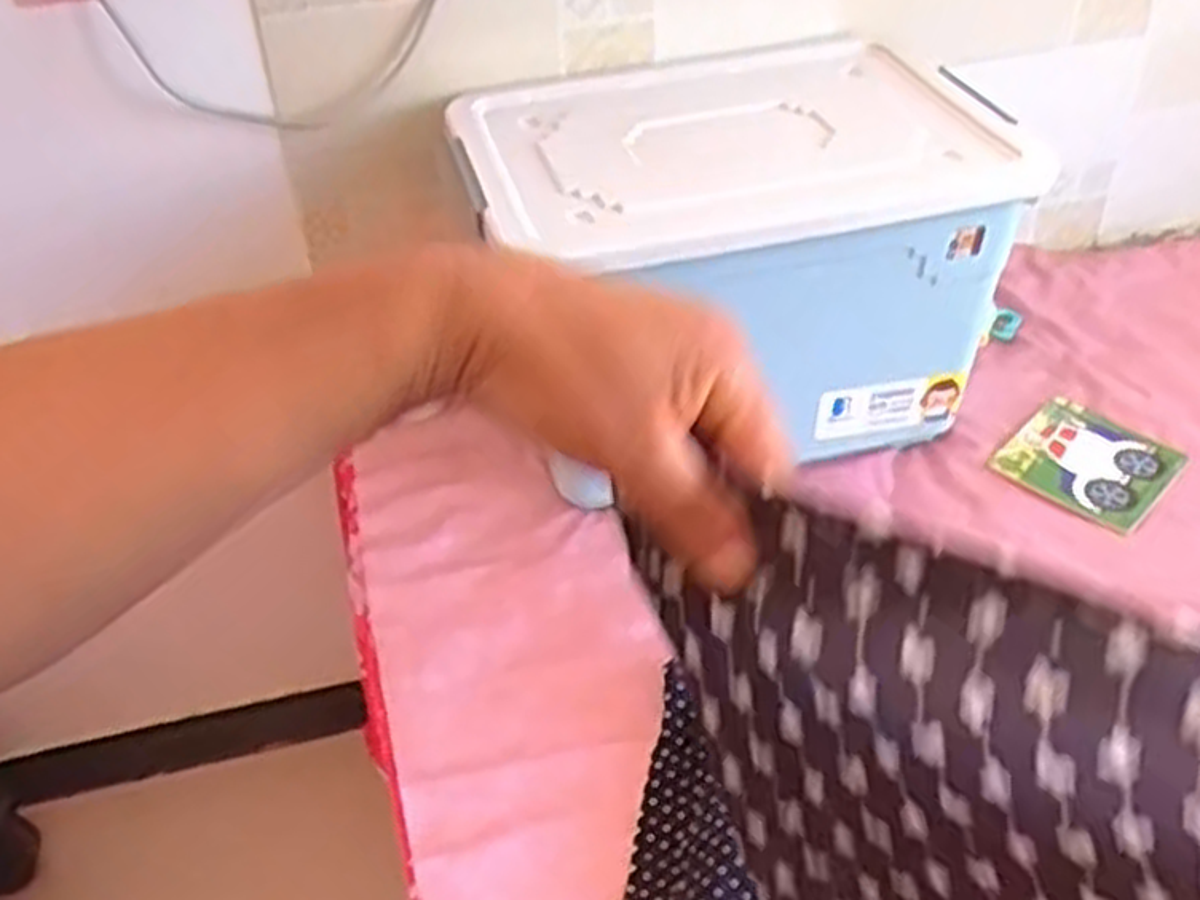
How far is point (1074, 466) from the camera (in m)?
1.19
